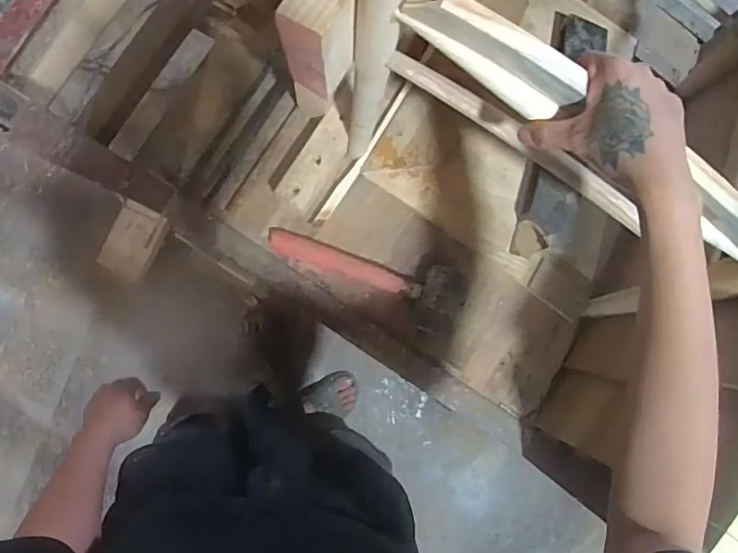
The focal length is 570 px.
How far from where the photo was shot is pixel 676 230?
33.1cm

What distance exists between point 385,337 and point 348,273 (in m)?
0.11

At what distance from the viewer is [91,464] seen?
0.50m

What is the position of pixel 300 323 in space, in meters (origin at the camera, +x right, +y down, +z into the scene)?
(-0.158, 0.109, 1.325)

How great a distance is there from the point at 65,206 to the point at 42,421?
61.9cm

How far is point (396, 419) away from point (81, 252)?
94.9 centimetres

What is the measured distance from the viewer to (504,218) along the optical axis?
86.1 centimetres

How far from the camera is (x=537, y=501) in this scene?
1374 mm

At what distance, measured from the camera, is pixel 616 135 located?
36.2 centimetres

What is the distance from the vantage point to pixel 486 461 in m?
1.39

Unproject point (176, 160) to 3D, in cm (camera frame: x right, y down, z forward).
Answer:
(-30.3, -18.4, 85.0)

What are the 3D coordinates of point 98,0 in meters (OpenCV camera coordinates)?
(-0.280, -0.301, 0.513)

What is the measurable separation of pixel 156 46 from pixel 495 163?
533 mm

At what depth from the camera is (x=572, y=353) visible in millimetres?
861

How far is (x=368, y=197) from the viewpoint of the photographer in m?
0.84

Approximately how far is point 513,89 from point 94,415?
0.54 m

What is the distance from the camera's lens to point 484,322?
868 mm
